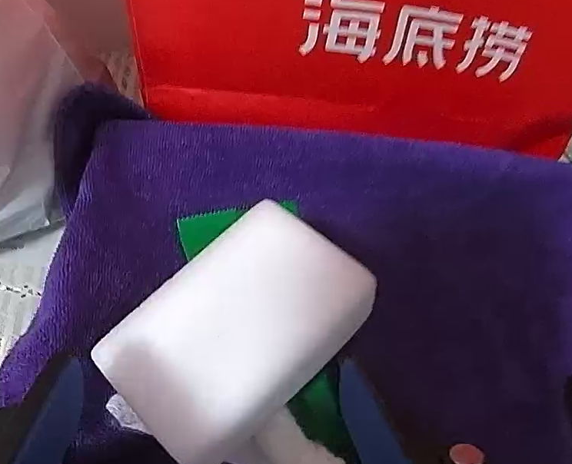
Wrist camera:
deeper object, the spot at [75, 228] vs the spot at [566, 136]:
The spot at [566, 136]
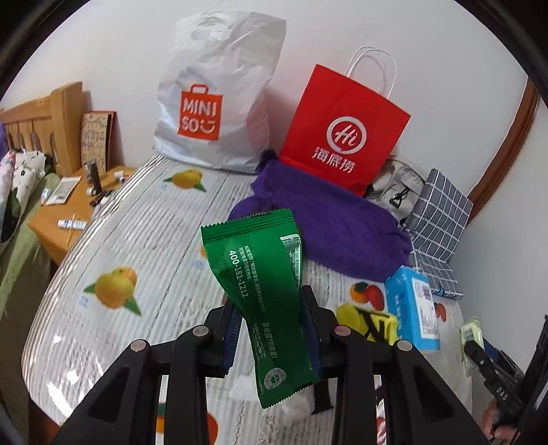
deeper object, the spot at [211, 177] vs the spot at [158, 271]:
The spot at [211, 177]
